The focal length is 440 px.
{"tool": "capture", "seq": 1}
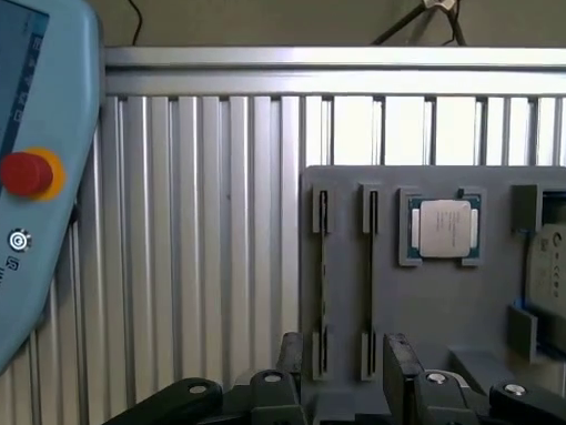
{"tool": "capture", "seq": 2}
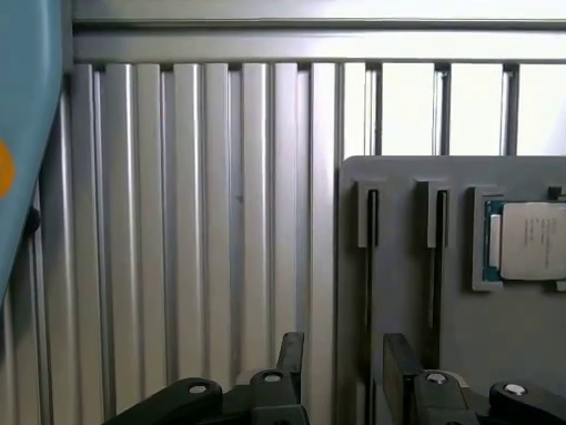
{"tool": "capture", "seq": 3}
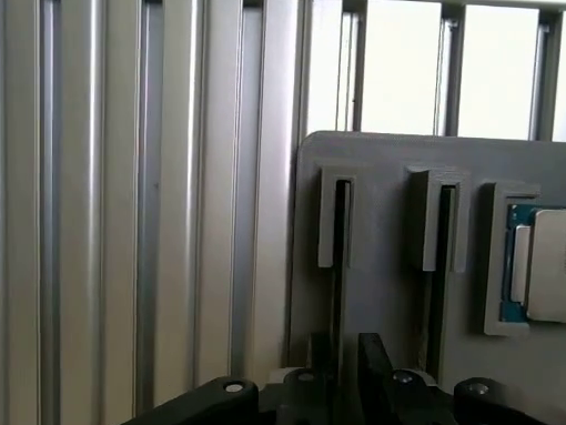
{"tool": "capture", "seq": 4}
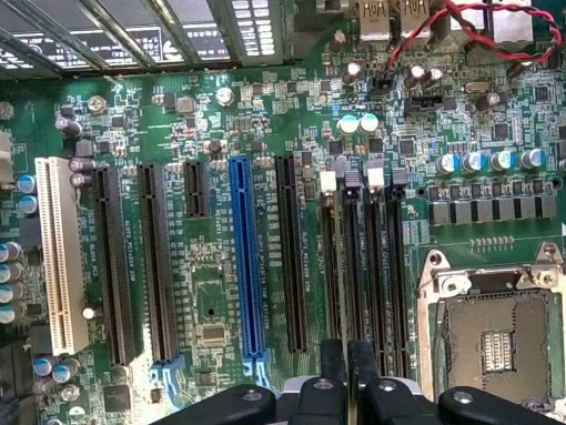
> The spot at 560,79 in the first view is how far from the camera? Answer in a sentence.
I'd say 0.329 meters.
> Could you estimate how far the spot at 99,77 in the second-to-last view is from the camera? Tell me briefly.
About 0.184 meters.
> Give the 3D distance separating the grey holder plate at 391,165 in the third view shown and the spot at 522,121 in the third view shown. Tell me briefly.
Somewhere around 0.059 meters.
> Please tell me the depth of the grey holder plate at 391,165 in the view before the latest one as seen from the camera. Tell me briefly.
Maybe 0.171 meters.
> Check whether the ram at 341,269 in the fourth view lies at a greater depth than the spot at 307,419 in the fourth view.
yes
